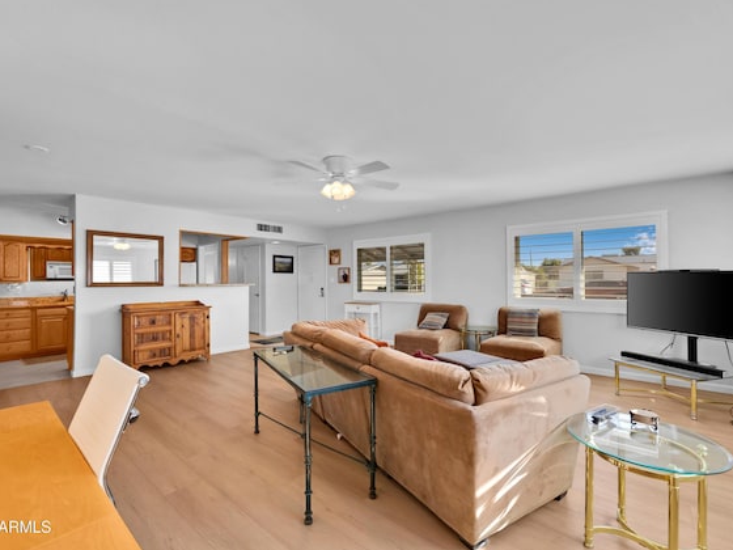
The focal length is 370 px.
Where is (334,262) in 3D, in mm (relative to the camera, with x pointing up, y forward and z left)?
(274, 7878, 679)

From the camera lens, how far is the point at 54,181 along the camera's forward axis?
404 centimetres

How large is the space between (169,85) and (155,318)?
12.6 feet

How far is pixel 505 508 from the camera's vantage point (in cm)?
176

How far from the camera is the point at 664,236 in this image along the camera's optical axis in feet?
13.5

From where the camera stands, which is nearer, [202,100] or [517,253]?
[202,100]

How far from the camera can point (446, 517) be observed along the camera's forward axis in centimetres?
178

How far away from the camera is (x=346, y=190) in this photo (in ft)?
10.6

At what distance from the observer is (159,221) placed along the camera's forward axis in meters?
5.43

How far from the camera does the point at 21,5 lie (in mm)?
1472

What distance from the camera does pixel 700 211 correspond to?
12.9 ft

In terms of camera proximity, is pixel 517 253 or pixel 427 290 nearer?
pixel 517 253

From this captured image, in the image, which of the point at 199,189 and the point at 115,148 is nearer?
the point at 115,148

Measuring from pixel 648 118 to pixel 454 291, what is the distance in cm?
380

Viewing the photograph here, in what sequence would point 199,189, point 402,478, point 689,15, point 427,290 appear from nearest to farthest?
point 689,15, point 402,478, point 199,189, point 427,290

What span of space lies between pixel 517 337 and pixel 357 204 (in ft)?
9.45

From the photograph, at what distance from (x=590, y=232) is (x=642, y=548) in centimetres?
384

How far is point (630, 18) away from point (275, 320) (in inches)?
295

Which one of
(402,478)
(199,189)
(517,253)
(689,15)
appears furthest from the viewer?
(517,253)

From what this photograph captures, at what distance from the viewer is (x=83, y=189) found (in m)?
4.41

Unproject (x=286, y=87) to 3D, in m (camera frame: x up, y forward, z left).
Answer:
(1.07, 2.08, 0.45)

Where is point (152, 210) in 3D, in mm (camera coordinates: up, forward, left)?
(941, 5376, 3085)

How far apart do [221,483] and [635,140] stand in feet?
12.8
